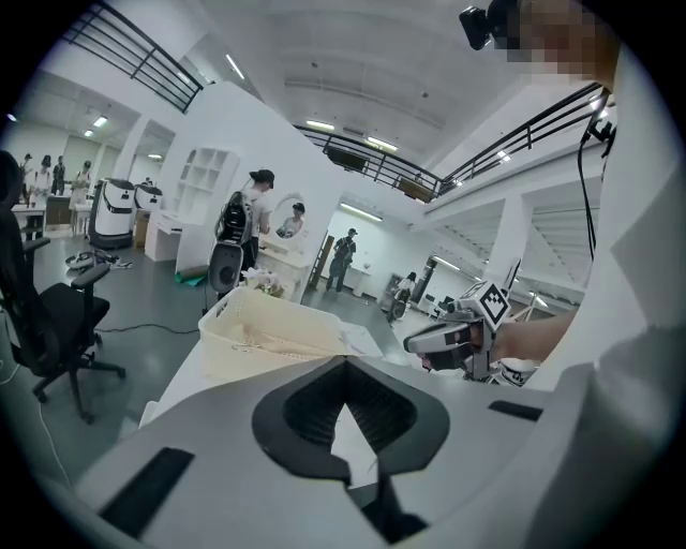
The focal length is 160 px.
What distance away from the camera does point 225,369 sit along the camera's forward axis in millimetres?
289

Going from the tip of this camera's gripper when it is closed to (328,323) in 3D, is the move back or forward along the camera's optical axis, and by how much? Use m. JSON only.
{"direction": "forward", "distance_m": 0.455}

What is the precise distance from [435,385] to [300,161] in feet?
8.41

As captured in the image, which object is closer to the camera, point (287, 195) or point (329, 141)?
point (287, 195)

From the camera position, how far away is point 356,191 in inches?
136.12

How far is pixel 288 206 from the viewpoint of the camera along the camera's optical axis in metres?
2.06

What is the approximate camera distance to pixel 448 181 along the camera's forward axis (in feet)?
10.18

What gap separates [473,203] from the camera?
5.899 ft

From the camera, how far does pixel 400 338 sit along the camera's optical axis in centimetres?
307.7

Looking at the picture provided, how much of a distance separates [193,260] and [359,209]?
3949 mm

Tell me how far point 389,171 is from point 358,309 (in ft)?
11.19

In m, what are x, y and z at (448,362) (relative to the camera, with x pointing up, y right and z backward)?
(-0.153, 0.189, -0.238)

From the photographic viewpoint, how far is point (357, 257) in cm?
454.7

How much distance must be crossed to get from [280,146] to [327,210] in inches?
47.80

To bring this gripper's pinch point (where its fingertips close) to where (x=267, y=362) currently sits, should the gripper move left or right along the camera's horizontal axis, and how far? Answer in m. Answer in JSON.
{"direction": "left", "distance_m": 0.163}

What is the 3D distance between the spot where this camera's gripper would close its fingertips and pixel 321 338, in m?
0.50

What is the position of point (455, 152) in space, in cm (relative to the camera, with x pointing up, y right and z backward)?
(348.8, 316.8, -334.4)

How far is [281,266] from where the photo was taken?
1.78m

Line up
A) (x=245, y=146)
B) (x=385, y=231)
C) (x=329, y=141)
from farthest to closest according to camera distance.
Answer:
(x=385, y=231) > (x=329, y=141) > (x=245, y=146)

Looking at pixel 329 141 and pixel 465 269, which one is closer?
pixel 329 141

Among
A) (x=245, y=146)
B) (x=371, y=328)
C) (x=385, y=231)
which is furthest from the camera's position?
(x=385, y=231)

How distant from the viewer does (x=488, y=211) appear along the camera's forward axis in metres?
1.64

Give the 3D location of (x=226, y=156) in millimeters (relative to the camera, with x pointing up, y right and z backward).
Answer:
(1733, -1650, -1710)

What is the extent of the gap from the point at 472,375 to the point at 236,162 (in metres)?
3.12

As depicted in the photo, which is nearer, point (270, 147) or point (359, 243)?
point (270, 147)

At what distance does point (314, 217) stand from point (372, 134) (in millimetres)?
5731

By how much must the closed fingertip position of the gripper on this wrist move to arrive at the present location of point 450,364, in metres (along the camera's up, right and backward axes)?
(-0.103, 0.186, -0.128)
